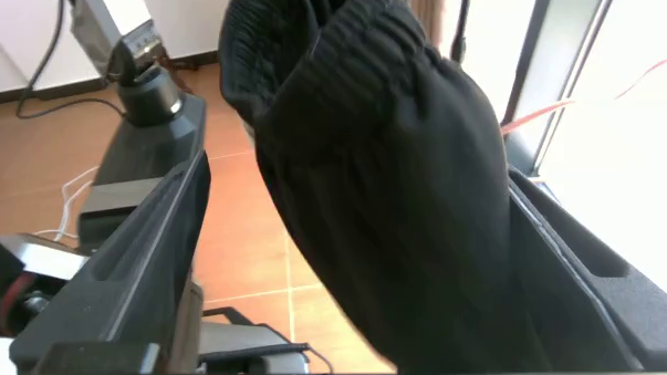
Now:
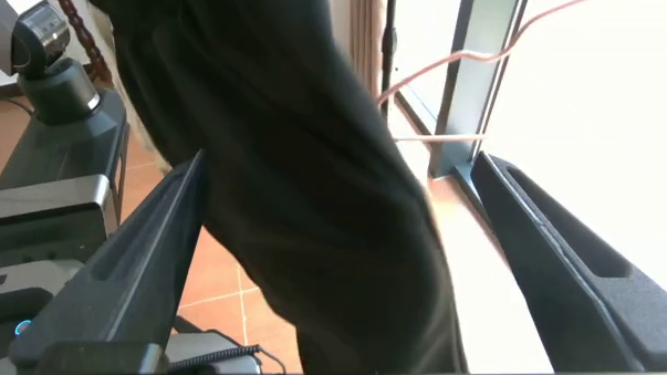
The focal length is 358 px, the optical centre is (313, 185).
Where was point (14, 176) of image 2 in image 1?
[109, 173]
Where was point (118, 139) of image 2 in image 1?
[197, 142]
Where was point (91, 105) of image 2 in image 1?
[173, 110]
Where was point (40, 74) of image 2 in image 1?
[131, 82]
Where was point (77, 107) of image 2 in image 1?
[162, 112]
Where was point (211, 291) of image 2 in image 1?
[262, 285]
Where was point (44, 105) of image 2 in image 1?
[134, 109]
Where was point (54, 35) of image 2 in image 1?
[146, 49]
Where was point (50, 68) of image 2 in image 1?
[140, 76]
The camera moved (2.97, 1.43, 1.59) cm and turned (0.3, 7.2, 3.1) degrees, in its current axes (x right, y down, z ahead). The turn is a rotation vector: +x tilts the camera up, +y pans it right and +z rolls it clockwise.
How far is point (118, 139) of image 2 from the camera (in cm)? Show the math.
Same point in image 1: (197, 142)
Lens distortion: small
Corrected for the turn = (197, 142) rotated by (-0.3, -7.2, -3.1) degrees = (143, 150)
Shift in x = 143 − 118 = 25 px
Pixels from centre = 143 − 313 = -170 px
Depth = (focal length × move right − pixels from centre × move ahead) ÷ shift = (358 × 2.97 − (-170) × 1.59) ÷ 25 = (1063.26 − (-270.3)) ÷ 25 = 1333.56 ÷ 25 = 53.3 cm
